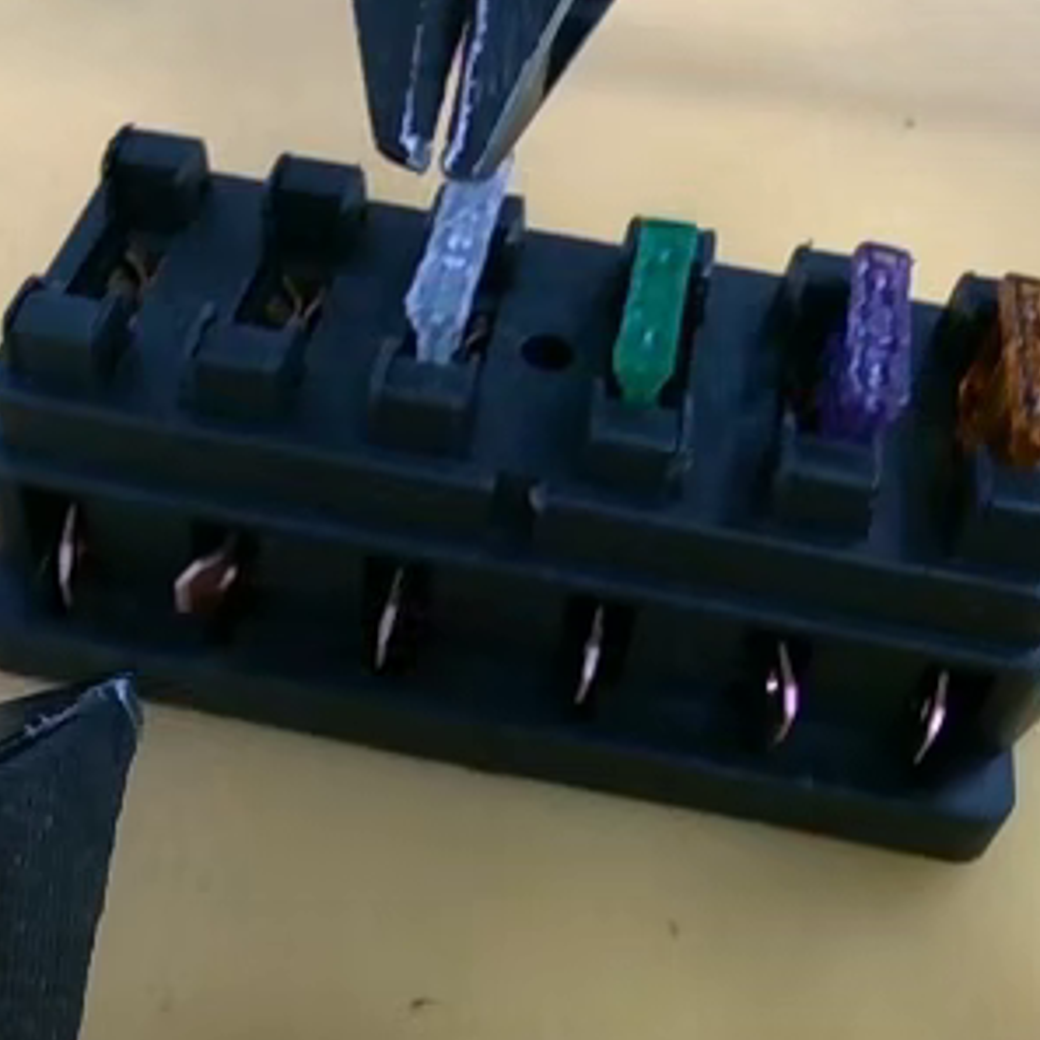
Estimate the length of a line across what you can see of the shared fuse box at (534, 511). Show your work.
True size: about 5.1 cm
Edges: (485, 768), (587, 239)
Apparent size = sqrt((587 - 485)^2 + (768 - 239)^2) = 539 px
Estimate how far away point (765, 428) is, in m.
0.120
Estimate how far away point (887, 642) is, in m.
0.115
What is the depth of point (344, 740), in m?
0.129
